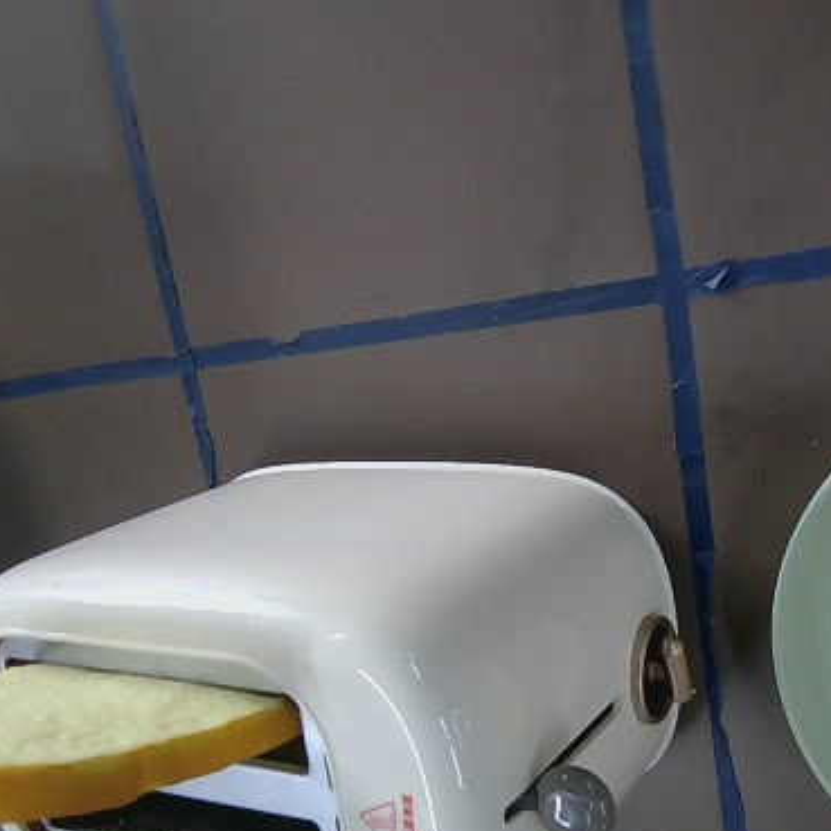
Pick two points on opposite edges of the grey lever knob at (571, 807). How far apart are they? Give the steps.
Real span: about 2.1 cm
Edges: (539, 807), (613, 807)
Apparent span = 613 - 539 = 74 px
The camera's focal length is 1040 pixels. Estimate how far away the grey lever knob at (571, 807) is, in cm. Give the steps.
Depth = focal length * real span / apparent span = 1040 * 2.1 / 74 = 29.5 cm
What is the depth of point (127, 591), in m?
0.324
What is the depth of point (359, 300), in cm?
44.1
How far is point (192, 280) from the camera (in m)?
0.478
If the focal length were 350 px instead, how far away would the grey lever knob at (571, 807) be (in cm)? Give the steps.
Depth = focal length * real span / apparent span = 350 * 2.1 / 74 = 9.9 cm
